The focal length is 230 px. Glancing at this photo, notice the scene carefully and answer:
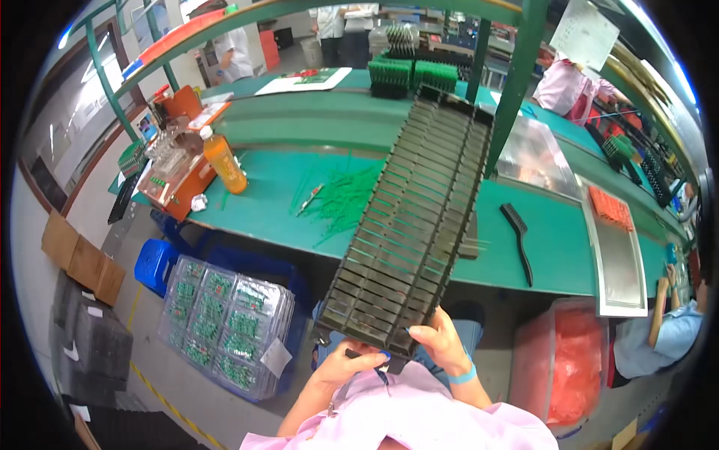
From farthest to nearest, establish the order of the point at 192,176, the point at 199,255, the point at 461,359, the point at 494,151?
the point at 199,255, the point at 192,176, the point at 494,151, the point at 461,359

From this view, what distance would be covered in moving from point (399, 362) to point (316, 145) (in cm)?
62.3

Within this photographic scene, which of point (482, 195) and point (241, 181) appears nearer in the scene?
point (482, 195)

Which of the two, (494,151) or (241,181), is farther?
(241,181)

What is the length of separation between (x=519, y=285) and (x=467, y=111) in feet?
1.260

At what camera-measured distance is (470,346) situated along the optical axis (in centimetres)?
55.9

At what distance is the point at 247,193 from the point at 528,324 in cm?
124.2

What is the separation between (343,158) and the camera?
25.06 inches

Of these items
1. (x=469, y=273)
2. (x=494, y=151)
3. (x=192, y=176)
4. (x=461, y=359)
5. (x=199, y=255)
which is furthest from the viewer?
(x=199, y=255)

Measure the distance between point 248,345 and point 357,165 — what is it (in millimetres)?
649

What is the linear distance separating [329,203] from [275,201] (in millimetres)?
149

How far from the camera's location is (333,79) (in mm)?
969

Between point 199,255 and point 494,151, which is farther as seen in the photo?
point 199,255

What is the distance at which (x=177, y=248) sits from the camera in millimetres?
1020

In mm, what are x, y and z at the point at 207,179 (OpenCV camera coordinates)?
(-495, -149, 600)

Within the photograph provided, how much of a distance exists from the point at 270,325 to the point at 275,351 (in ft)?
0.302

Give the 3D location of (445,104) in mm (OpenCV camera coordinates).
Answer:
(146, -216, 350)

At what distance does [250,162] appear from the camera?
64.7 cm

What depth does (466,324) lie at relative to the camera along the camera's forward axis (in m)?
0.610

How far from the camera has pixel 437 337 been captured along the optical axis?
252 mm

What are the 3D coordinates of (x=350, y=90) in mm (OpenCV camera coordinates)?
(-57, -587, 877)

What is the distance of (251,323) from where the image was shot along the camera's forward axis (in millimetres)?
637

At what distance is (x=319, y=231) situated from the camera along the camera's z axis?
1.694 ft
